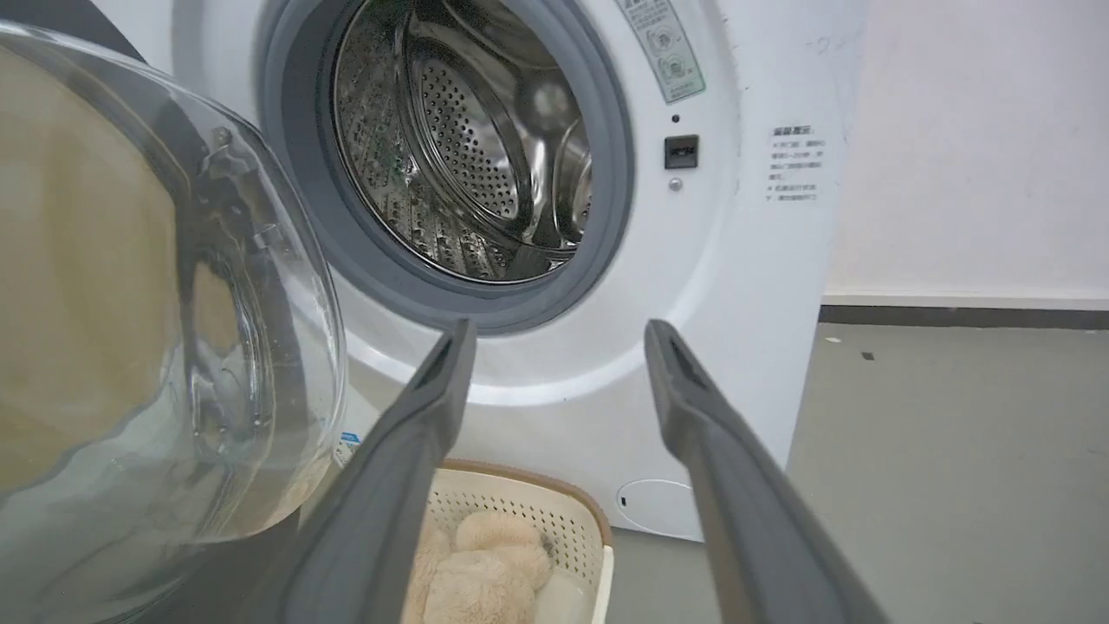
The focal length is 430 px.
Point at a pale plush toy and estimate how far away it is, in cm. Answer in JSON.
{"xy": [487, 579], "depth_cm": 41.9}
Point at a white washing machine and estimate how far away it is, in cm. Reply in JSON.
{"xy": [564, 157], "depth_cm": 68.6}
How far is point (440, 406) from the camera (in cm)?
8.6
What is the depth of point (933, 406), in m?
0.648
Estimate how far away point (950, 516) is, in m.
0.507
